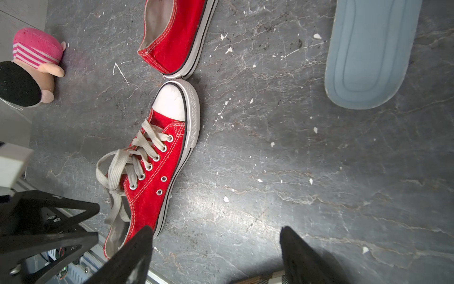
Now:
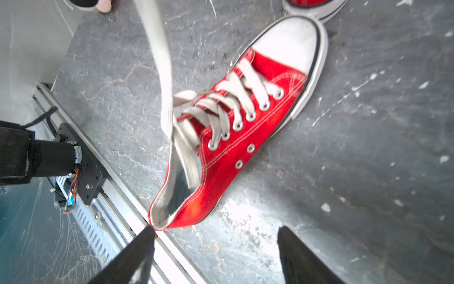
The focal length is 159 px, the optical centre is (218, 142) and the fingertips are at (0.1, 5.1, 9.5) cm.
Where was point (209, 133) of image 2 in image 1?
[127, 179]
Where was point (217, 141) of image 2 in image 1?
[135, 182]
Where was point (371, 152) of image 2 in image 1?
[238, 152]
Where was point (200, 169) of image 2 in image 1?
[129, 205]
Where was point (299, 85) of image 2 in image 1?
[181, 129]
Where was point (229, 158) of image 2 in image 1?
[149, 190]
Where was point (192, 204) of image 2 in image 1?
[134, 230]
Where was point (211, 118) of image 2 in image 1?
[127, 168]
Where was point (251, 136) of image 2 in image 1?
[161, 171]
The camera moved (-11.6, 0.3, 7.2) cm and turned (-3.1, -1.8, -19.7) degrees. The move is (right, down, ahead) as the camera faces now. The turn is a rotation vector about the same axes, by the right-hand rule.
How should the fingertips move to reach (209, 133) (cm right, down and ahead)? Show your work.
Same point in image 1: (127, 179)
Lens distortion: small
Without the rotation = (127, 179) rotated by (3.1, 1.8, 19.7) degrees = (128, 139)
Shift in x = 128 - 209 = -81 px
Pixels from centre = 128 - 218 = -90 px
Depth = (focal length * move right - pixels from centre * move ahead) / shift = (159 * (-11.6) - (-90) * 7.2) / (-81) = (-1844.4 - (-648)) / (-81) = -1196.4 / (-81) = 14.8 cm
Right of the camera = (x - centre x) * depth / focal length = (209 - 218) * 14.8 / 159 = -0.8 cm
Down from the camera = (y - centre y) * depth / focal length = (133 - 142) * 14.8 / 159 = -0.8 cm
From the fingertips = (right, down, depth) - fingertips = (-0.8, -0.8, 14.8) - (0.1, 5.1, 9.5) = (-0.9, -5.9, 5.3) cm
Would the fingertips close on that exact spot? no
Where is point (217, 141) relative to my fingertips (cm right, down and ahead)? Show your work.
Same point in image 1: (135, 182)
Lens distortion: small
Without the rotation = (135, 182) rotated by (3.1, 1.8, 19.7) degrees = (135, 144)
Shift in x = 135 - 217 = -82 px
Pixels from centre = 135 - 218 = -83 px
Depth = (focal length * move right - pixels from centre * move ahead) / shift = (159 * (-11.6) - (-83) * 7.2) / (-82) = (-1844.4 - (-597.6)) / (-82) = -1246.8 / (-82) = 15.2 cm
Right of the camera = (x - centre x) * depth / focal length = (217 - 218) * 15.2 / 159 = -0.1 cm
Down from the camera = (y - centre y) * depth / focal length = (141 - 142) * 15.2 / 159 = -0.1 cm
From the fingertips = (right, down, depth) - fingertips = (-0.1, -0.1, 15.2) - (0.1, 5.1, 9.5) = (-0.2, -5.2, 5.7) cm
Would the fingertips close on that exact spot? no
